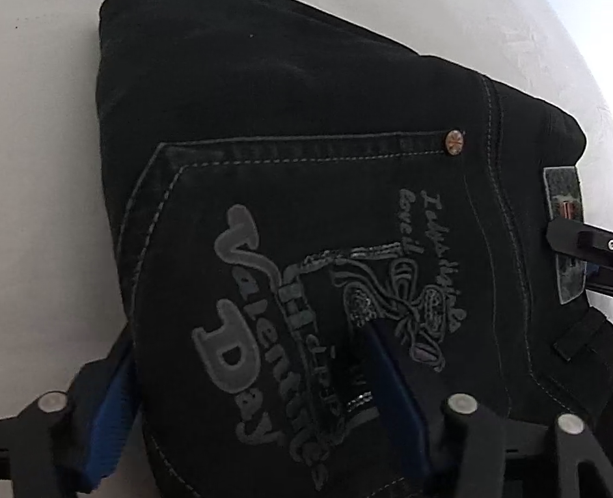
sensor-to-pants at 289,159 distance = 11.8 cm
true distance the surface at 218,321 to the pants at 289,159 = 5.3 cm
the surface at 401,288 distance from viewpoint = 13.4 cm
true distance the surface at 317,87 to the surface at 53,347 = 12.1 cm
